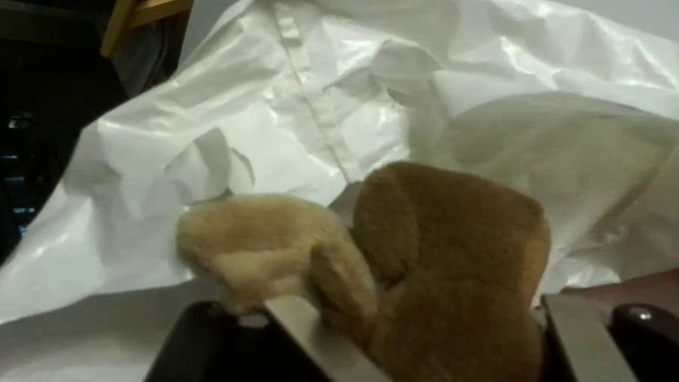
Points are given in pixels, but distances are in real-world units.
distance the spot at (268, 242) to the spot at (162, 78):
1831mm
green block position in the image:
can't see any green block
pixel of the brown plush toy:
(452, 248)
